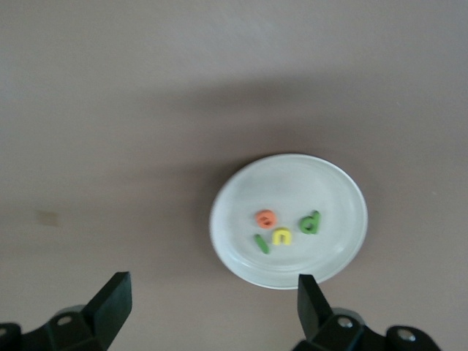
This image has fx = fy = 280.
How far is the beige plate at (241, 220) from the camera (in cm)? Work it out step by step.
Real size ≈ 19.9 cm
Edges: (211, 241), (365, 201)
Size in the image = sqrt((365 - 211)^2 + (241 - 201)^2) = 159 px
Depth = focal length * real size / size in the image = 280 * 19.9 / 159 = 35.0 cm
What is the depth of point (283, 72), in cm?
31.8
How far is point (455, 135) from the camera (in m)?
0.337
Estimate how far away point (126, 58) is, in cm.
31.7
